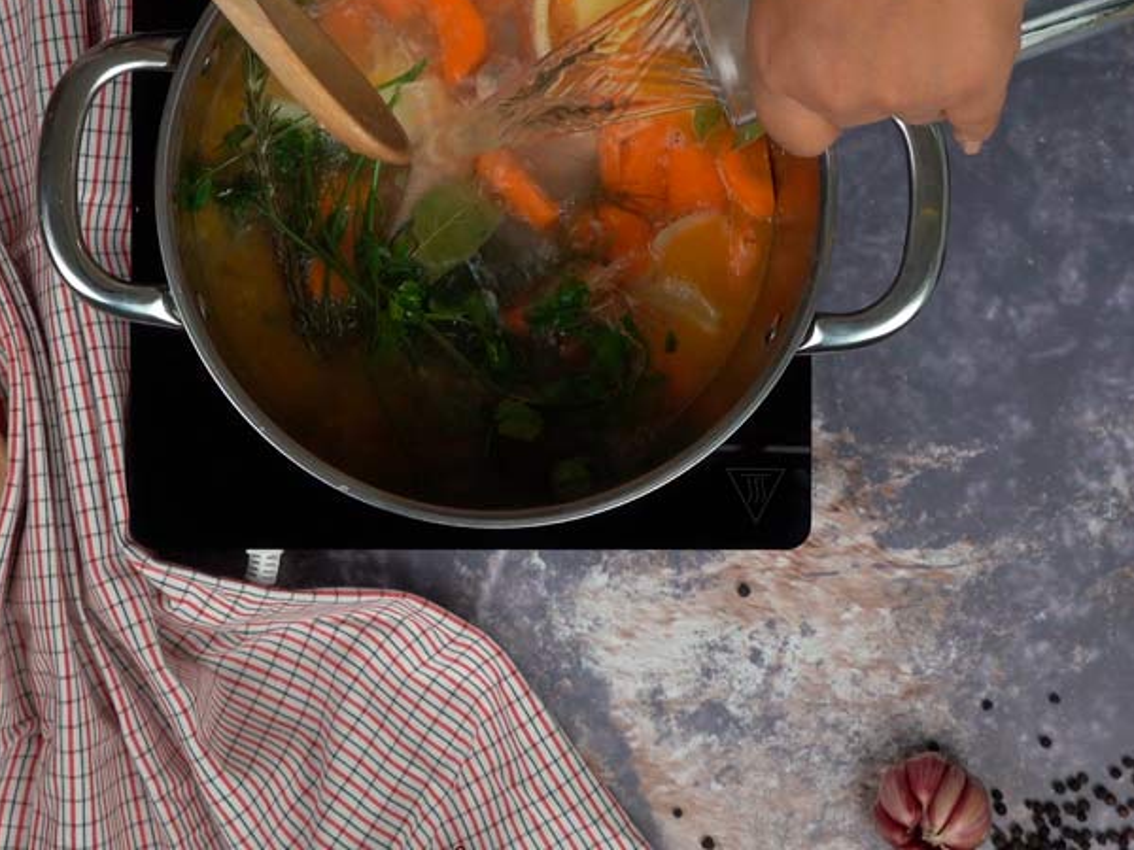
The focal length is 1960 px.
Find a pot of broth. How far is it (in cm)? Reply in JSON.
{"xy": [486, 225], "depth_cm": 75.1}
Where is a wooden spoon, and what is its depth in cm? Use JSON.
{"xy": [250, 0], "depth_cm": 63.6}
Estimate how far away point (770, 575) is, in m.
0.87
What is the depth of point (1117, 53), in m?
0.85
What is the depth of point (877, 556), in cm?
86.8
